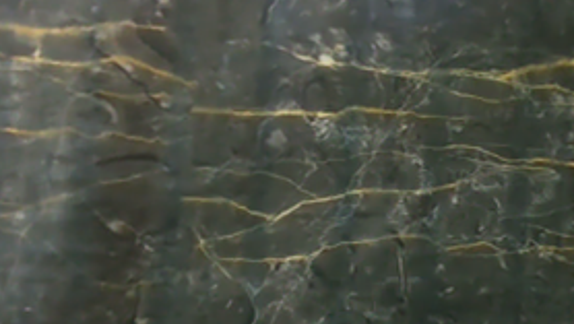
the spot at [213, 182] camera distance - 0.43 m
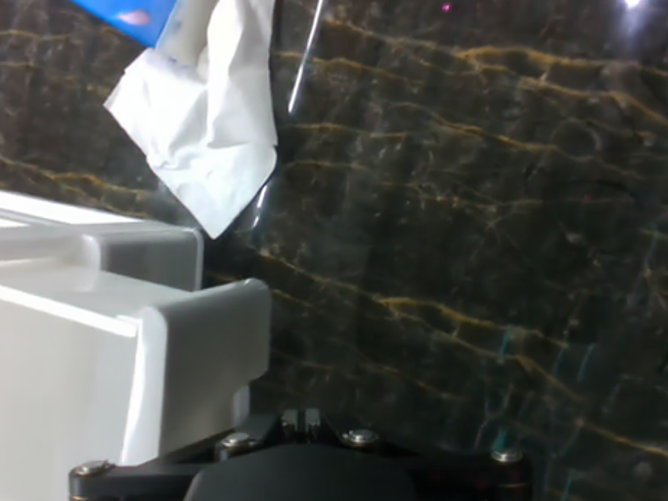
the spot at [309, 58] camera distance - 0.39 m
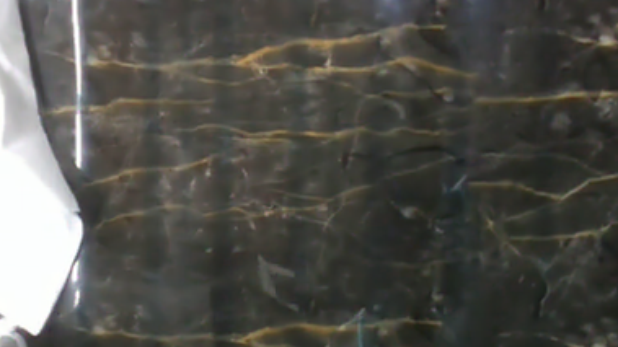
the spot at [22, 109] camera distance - 0.38 m
